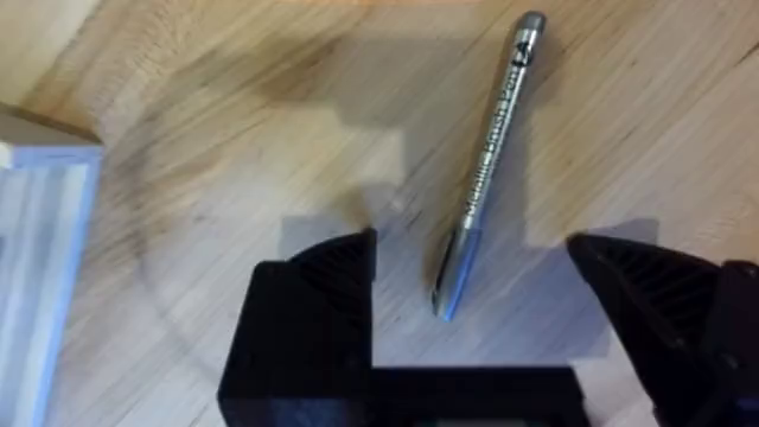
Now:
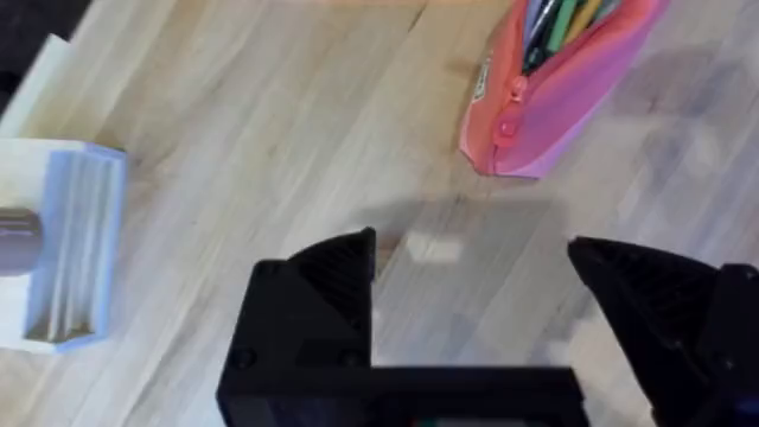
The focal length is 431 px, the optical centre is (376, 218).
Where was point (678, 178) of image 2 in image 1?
out of view
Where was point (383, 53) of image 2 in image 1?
[678, 93]
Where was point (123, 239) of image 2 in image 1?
[84, 306]
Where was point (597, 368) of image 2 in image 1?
out of view
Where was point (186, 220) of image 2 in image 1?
[218, 303]
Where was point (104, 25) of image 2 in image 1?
out of view
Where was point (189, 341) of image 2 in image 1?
out of view
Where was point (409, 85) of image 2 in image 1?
[704, 172]
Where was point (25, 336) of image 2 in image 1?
out of view
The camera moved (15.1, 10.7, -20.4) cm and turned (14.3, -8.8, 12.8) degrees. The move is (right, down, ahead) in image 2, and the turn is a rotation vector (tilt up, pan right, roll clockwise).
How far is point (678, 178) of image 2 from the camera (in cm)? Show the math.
In image 1: out of view, so can't triangulate
Depth by eye ≈ 34.3 cm
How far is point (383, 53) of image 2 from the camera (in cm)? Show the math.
In image 1: (678, 93)
Lens distortion: small
Without the rotation = (678, 93) rotated by (-14.3, 8.8, -12.8) degrees = (738, 121)
Parallax in x = 738 − 383 = 355 px
Pixels from centre = 738 − 376 = 362 px
Depth = (focal length × move right − pixels from centre × move ahead) ÷ parallax = (431 × 15.1 − 362 × (-20.4)) ÷ 355 = (6508.1 − (-7384.8)) ÷ 355 = 13892.9 ÷ 355 = 39.1 cm
